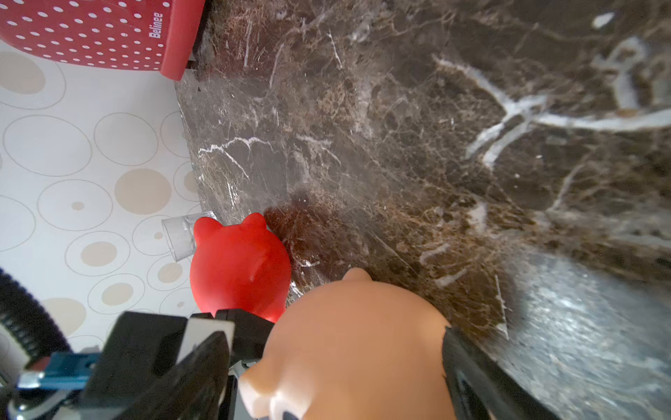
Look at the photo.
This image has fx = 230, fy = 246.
On the horizontal interval spanning the centers of the red piggy bank at (241, 266) and the red polka-dot toaster at (131, 34), which end, right or left, is the red piggy bank at (241, 266) at? right
To line the red polka-dot toaster at (131, 34) up horizontally with the red piggy bank at (241, 266) in the image, which way should it not slide, left or right? left
Turn the image a quarter turn anticlockwise: which of the red piggy bank at (241, 266) or the red polka-dot toaster at (131, 34) is then nearer the right-hand edge? the red piggy bank
